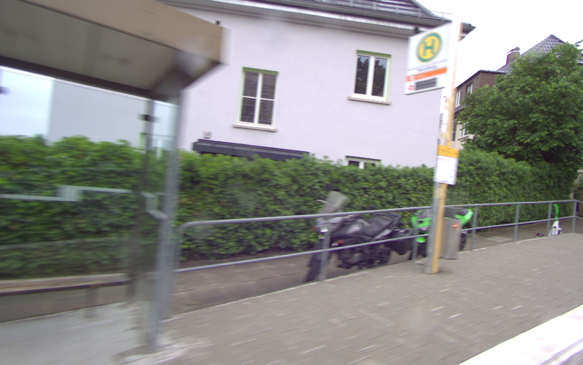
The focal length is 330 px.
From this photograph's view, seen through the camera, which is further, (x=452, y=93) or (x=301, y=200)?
(x=301, y=200)

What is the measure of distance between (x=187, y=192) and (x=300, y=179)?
7.53 feet

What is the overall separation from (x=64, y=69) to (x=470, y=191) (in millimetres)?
10415

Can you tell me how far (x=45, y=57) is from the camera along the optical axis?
3.07 m

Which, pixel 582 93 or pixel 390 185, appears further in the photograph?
pixel 582 93

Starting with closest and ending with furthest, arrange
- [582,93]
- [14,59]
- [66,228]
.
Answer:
[14,59] < [66,228] < [582,93]

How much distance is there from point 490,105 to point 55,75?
1715cm

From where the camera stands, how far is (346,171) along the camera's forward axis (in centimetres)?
760

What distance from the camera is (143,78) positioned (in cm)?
340

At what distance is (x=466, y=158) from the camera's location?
9709mm

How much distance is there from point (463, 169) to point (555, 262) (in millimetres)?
4724

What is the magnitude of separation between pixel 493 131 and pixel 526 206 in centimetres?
394

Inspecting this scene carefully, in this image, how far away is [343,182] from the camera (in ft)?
24.7

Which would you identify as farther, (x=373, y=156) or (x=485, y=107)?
(x=485, y=107)

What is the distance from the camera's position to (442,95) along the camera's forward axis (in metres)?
4.65

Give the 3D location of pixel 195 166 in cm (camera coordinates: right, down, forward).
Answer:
(-171, -27, 593)

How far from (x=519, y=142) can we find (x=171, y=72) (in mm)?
16509

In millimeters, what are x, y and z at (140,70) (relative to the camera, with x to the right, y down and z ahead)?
(-1410, -1007, 3118)

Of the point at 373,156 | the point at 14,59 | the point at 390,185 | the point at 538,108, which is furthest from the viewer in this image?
the point at 538,108

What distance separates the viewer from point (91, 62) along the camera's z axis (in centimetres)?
299

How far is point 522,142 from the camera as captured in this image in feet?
47.2

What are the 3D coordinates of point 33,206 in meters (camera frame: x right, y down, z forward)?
(-3.65, 0.32, 4.75)

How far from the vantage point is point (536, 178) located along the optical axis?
13.8 metres
